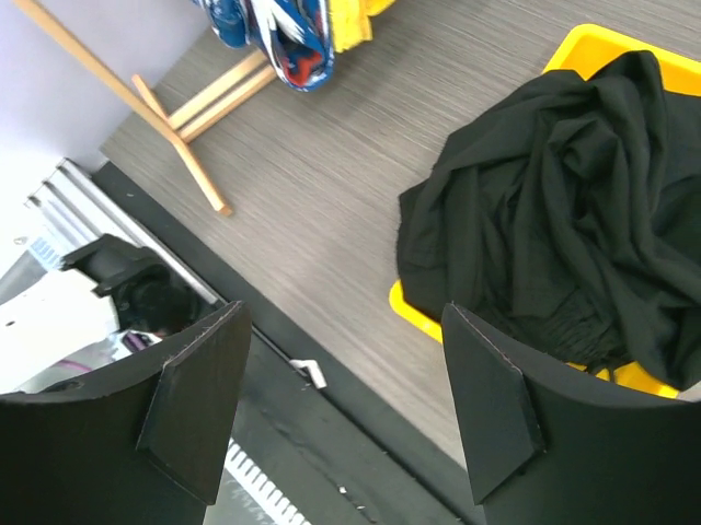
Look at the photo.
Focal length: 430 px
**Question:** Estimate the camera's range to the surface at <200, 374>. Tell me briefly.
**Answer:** 102 mm or so.

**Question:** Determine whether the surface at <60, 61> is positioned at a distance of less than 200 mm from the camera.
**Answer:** no

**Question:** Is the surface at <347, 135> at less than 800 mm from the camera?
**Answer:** yes

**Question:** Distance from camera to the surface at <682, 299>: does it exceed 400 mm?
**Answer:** no

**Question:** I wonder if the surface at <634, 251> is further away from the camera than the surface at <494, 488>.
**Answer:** yes

